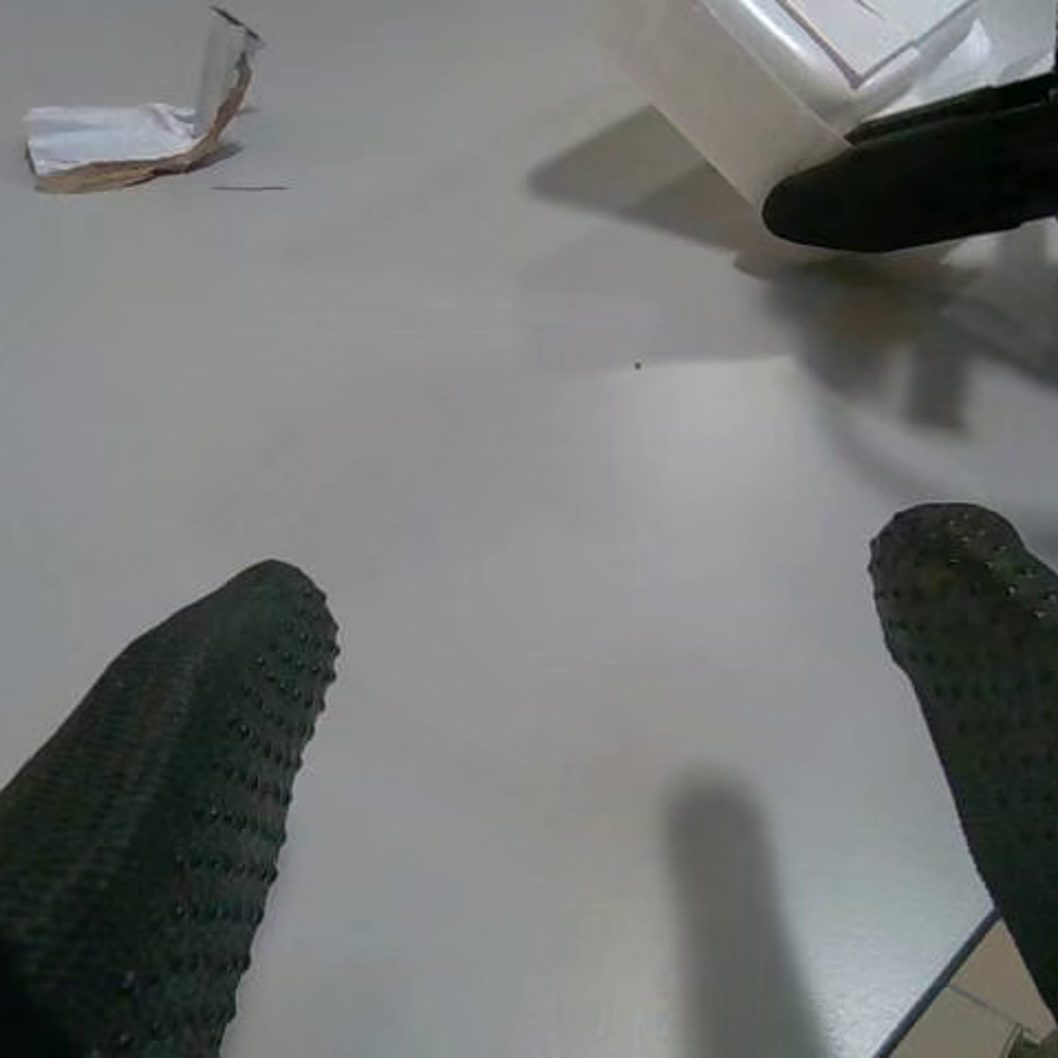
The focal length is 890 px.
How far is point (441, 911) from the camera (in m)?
0.128
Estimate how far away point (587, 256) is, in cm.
23.9
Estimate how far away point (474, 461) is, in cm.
18.7
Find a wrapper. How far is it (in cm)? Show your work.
Pixel: (133, 133)
Opposite edges: (34, 182), (255, 58)
Span in the image = √((255 − 34)² + (182 − 58)²) = 253 px
Actual span ≈ 7.7 cm
Depth = focal length × actual span ÷ span in the image = 890 × 7.7 ÷ 253 = 27.1 cm
